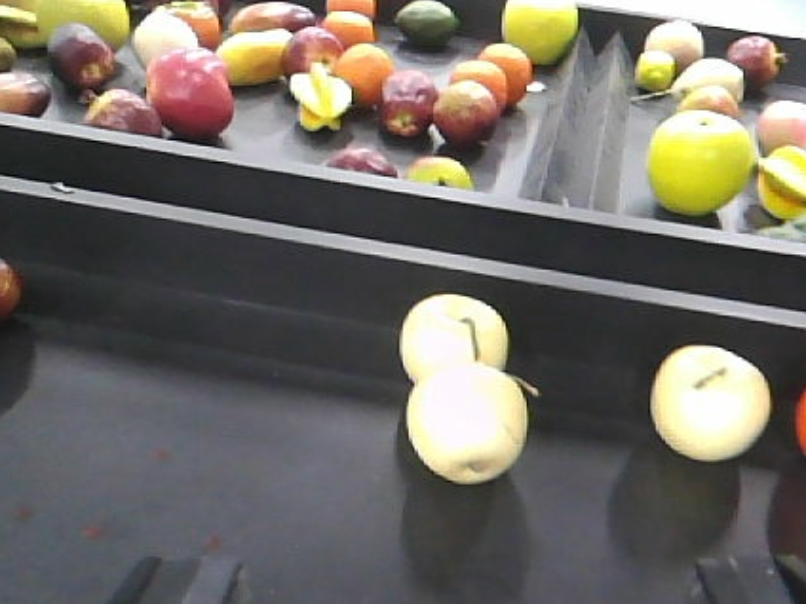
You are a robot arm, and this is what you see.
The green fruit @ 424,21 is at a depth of 1374 mm.
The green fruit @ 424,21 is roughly 78 mm across.
